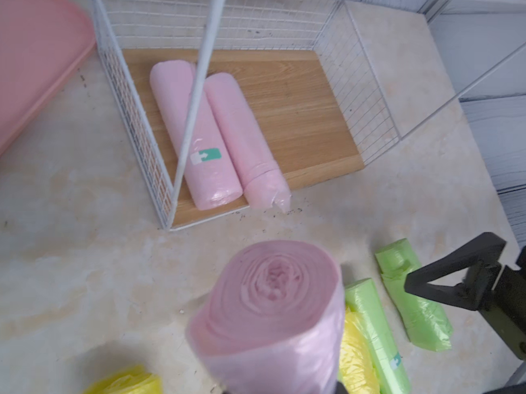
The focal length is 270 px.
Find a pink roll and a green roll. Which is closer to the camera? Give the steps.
Pink roll: at (282, 377), depth ≈ 7.4 cm
Green roll: at (363, 302), depth ≈ 31.2 cm
Comparison: 7.4 < 31.2
Closer to the camera: pink roll
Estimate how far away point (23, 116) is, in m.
0.235
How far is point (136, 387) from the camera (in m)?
0.200
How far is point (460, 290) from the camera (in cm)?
22.8
